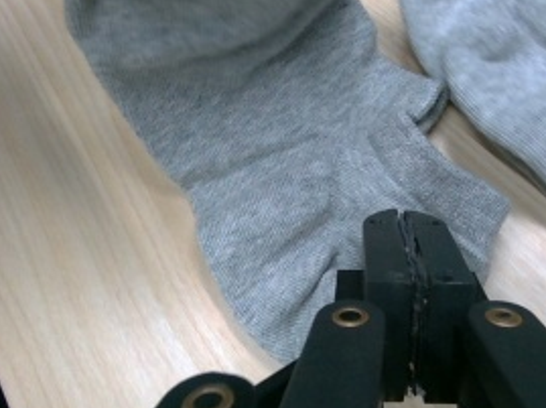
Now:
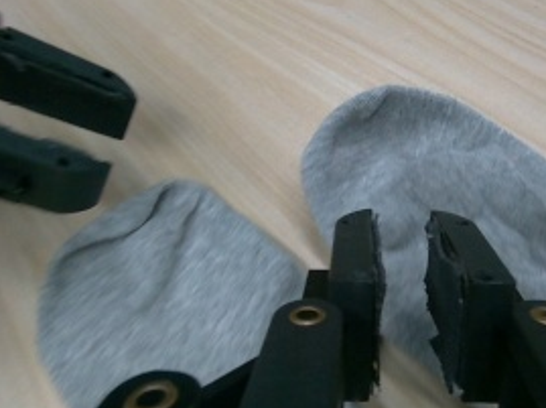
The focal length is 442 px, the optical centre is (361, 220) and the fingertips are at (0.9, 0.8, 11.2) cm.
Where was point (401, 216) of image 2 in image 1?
[503, 25]
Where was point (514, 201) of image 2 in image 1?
out of view
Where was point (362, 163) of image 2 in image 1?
out of view
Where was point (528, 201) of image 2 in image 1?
out of view
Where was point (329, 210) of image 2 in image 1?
[424, 24]
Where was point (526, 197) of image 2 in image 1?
out of view
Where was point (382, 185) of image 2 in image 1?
out of view
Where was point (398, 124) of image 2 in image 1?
out of view
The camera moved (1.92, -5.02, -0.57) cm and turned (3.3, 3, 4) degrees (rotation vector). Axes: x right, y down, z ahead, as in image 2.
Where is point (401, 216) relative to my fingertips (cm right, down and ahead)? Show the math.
Same point in image 1: (503, 25)
Lens distortion: small
Corrected for the turn = (503, 25) rotated by (-3.3, -3, -4) degrees = (462, 49)
Disparity in y = 49 - 216 = -167 px
Pixels from centre = 49 - 220 = -171 px
Depth = (focal length × move down - pixels from centre × move ahead) / disparity = (442 × (-5.02) - (-171) × (-0.57)) / (-167) = (-2218.84 - 97.47) / (-167) = -2316.31 / (-167) = 13.9 cm
Right of the camera = (x - centre x) × depth / focal length = (401 - 361) × 13.9 / 442 = 1.3 cm
Down from the camera = (y - centre y) × depth / focal length = (216 - 220) × 13.9 / 442 = -0.1 cm
Offset = (right, down, depth) - fingertips = (1.3, -0.1, 13.9) - (0.9, 0.8, 11.2) = (0.4, -0.9, 2.7) cm
Would closing now pinch that exact spot? no
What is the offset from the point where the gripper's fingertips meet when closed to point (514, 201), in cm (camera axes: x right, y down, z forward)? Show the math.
Same point in image 1: out of view, so can't triangulate
Estimated depth ≈ 13.7 cm
Right of the camera = (x - centre x) × depth / focal length = (514 - 361) × 13.7 / 442 = 4.7 cm
Down from the camera = (y - centre y) × depth / focal length = (201 - 220) × 13.7 / 442 = -0.6 cm
Offset = (right, down, depth) - fingertips = (4.7, -0.6, 13.7) - (0.9, 0.8, 11.2) = (3.8, -1.4, 2.5) cm
Would closing now pinch that exact spot? no
